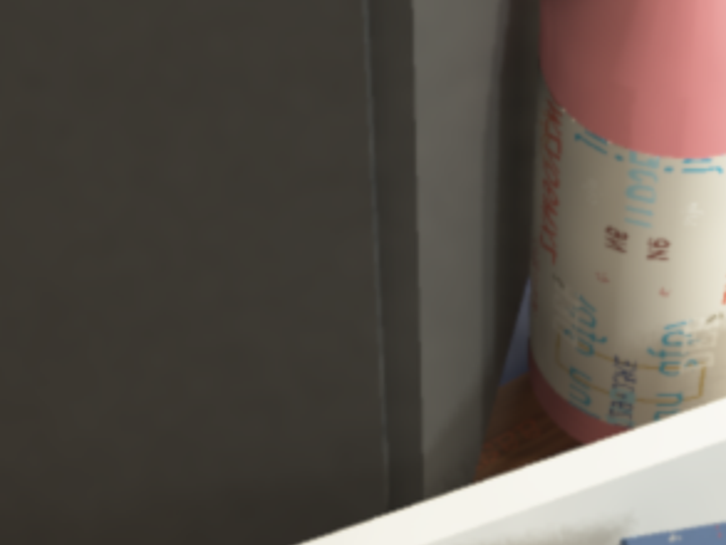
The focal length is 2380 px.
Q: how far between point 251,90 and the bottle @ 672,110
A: 4.9 in.
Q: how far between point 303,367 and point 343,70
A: 4.0 in.
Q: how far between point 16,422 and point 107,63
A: 5.5 in.
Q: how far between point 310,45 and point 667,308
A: 7.3 in.
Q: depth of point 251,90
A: 18.6 in.
